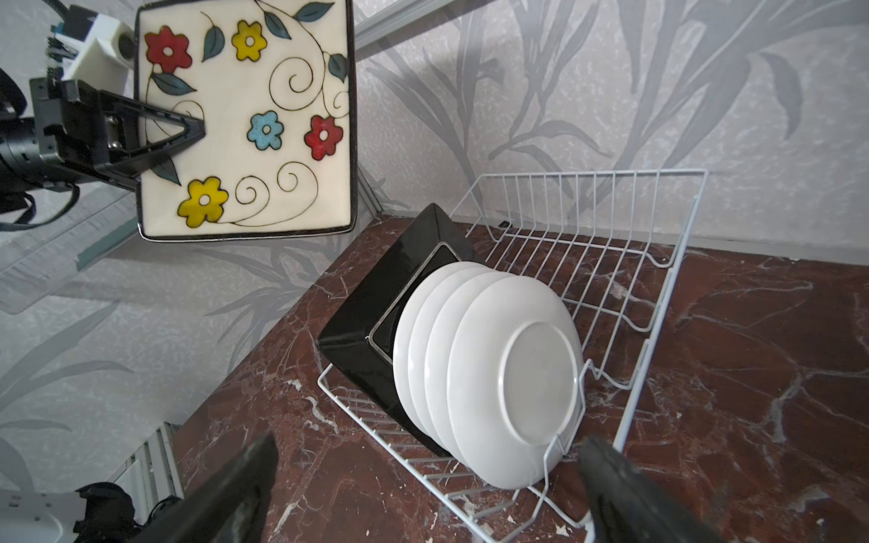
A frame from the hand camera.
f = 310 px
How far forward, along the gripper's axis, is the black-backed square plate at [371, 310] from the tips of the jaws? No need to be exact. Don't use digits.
two hundred ten millimetres
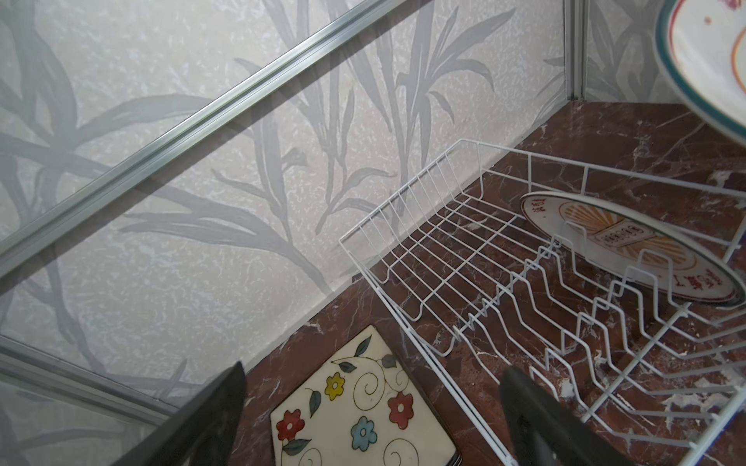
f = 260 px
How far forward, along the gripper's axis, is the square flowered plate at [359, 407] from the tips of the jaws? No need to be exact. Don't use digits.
one hundred sixty-two millimetres
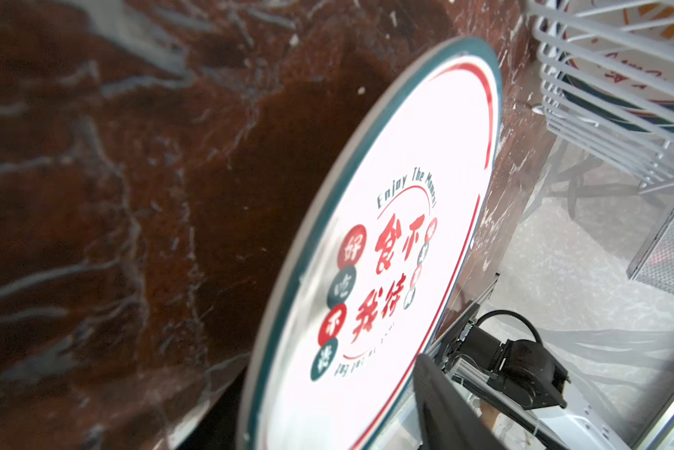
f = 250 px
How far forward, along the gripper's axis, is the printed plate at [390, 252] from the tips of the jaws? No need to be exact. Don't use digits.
fifty millimetres
